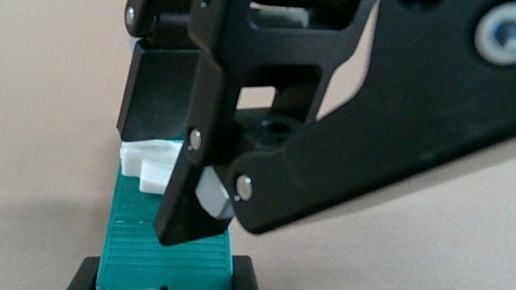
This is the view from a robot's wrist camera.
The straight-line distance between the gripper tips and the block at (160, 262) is 3 centimeters.
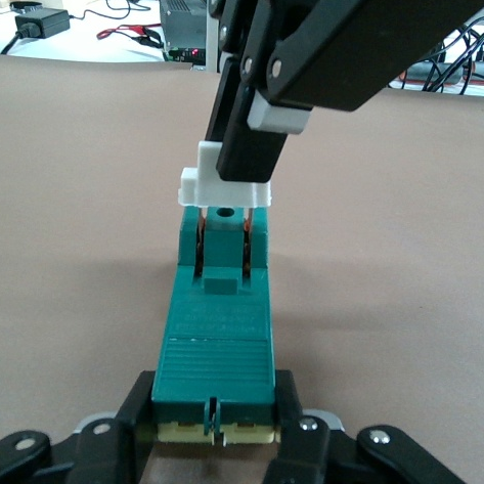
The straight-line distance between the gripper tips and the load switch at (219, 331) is 3 centimeters.
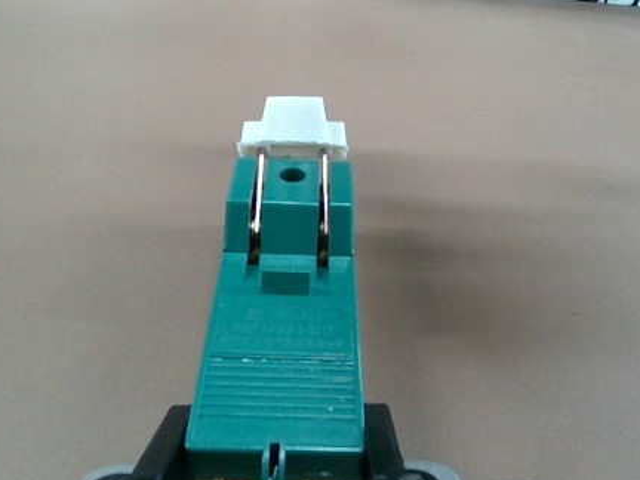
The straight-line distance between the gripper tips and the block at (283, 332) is 3 centimeters.
